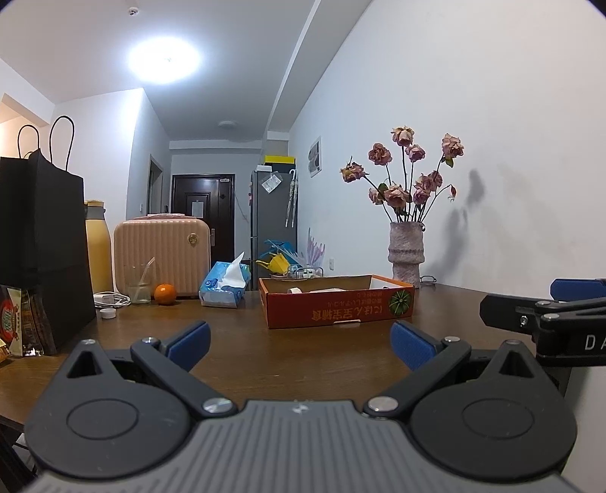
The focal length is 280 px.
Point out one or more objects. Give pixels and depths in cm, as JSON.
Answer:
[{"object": "wooden counter", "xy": [235, 353], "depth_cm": 41.0}, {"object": "orange", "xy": [165, 294], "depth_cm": 69.3}]

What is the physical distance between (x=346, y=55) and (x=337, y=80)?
10.29 inches

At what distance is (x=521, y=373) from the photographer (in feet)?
0.222

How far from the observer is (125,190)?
8.391 ft

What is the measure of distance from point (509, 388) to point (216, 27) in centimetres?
273.1

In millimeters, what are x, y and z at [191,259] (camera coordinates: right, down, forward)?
(-323, 20, 788)

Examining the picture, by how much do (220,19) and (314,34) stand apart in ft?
2.637

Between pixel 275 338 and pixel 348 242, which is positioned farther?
pixel 348 242

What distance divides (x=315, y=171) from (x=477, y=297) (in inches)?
88.38

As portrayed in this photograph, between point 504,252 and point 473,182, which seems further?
point 473,182

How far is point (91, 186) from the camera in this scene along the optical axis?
242.7 centimetres

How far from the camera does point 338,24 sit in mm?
1653

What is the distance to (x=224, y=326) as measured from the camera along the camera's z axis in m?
0.549

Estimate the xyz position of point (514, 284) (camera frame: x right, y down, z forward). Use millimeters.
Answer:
(668, 100, 705)

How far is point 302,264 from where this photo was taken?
2918mm

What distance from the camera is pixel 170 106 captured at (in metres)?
3.173

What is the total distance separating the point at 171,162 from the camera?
15.403 feet

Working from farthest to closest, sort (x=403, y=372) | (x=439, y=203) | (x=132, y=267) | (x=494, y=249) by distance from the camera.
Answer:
(x=439, y=203) → (x=494, y=249) → (x=132, y=267) → (x=403, y=372)
